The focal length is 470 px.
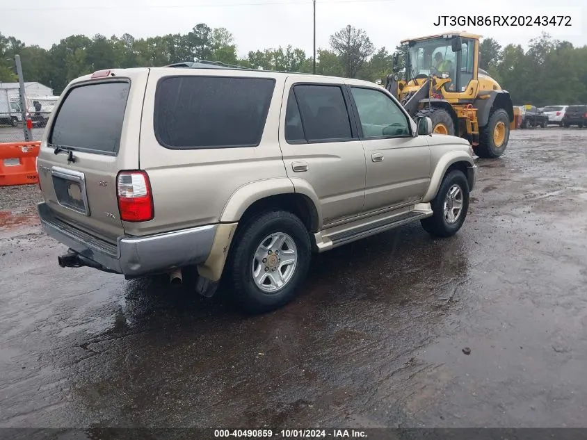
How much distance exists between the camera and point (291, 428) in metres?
2.59

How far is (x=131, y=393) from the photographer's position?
9.51 feet

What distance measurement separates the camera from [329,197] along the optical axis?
13.7ft

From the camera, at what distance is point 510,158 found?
13.6 meters

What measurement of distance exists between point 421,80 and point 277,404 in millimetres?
11238

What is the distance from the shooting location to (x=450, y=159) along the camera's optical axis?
18.1 feet

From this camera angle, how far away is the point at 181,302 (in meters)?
4.18

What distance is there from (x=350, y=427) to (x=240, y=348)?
3.57ft

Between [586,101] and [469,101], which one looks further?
[586,101]

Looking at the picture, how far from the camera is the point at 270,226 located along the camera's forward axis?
373 cm

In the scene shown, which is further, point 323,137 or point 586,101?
point 586,101

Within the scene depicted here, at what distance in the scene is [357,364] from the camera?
3.17m

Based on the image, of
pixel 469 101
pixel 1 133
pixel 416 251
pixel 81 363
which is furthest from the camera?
pixel 1 133

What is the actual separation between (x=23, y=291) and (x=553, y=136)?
2313cm

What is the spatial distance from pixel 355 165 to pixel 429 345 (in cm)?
177

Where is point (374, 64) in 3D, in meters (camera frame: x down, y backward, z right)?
(-15.27, -46.28, 7.98)

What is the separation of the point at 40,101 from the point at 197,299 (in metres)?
37.2

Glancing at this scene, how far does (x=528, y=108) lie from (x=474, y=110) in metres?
24.2

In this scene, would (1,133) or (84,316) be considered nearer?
(84,316)

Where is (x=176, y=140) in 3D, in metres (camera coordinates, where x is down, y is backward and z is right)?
(-0.55, -3.24, -0.81)

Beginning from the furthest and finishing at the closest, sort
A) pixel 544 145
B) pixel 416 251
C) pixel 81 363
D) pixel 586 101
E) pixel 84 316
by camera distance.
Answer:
pixel 586 101 → pixel 544 145 → pixel 416 251 → pixel 84 316 → pixel 81 363

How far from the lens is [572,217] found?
6630mm

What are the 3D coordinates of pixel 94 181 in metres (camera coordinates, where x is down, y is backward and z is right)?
(-0.27, -3.29, -1.39)
